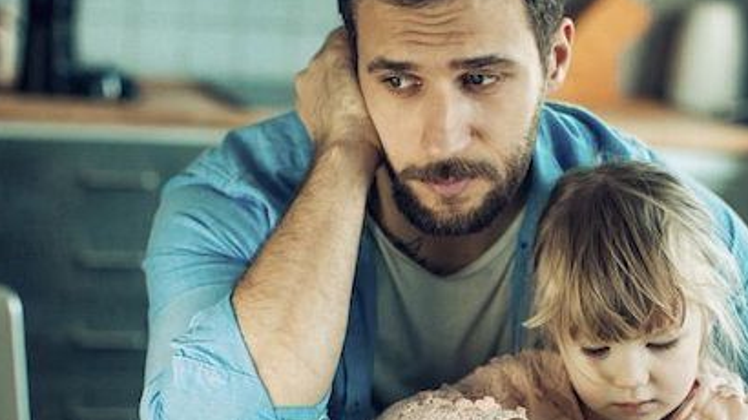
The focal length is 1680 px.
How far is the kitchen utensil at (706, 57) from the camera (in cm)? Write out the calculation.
Opposite edges: (715, 0), (703, 115)
Real span ≈ 26.3 cm
Span in pixels = √((715 − 703)² + (115 − 0)²) = 116 px
Depth = focal length × real span / span in pixels = 1680 × 26.3 / 116 = 380.9 cm
